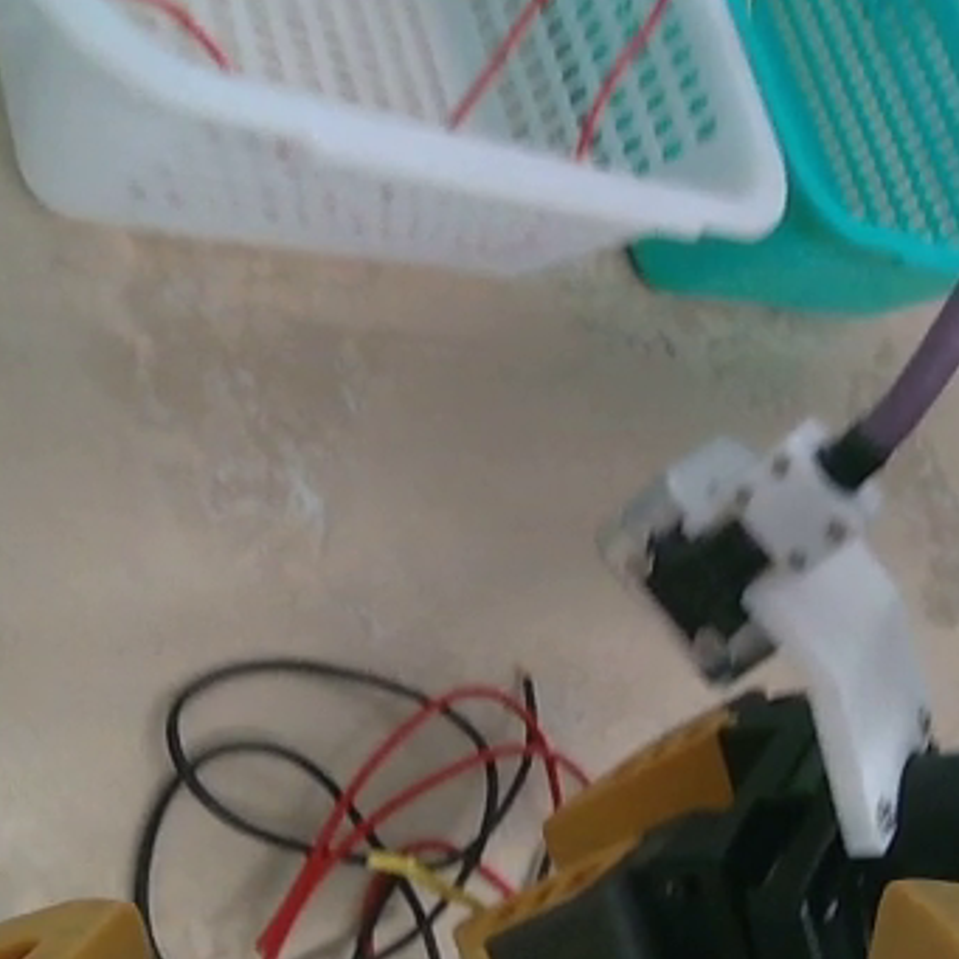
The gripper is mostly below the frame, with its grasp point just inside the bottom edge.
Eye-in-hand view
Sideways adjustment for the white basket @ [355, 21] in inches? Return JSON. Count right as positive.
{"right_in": -2.2}
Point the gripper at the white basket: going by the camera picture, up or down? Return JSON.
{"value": "up"}
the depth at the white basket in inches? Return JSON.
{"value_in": 16.6}
